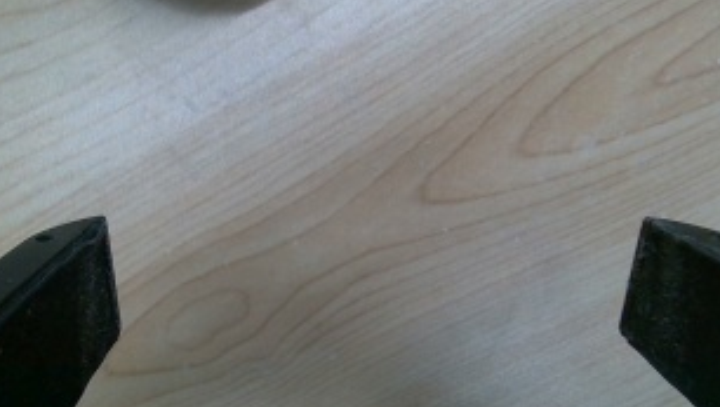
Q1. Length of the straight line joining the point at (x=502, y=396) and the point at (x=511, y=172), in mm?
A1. 63 mm

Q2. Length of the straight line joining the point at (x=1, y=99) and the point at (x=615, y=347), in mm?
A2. 180 mm

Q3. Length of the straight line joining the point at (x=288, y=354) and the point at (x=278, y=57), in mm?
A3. 80 mm

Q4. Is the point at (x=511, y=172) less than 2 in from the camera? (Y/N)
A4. N

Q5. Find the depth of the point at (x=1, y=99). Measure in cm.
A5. 12.7 cm

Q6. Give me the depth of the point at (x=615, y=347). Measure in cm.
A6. 14.6 cm

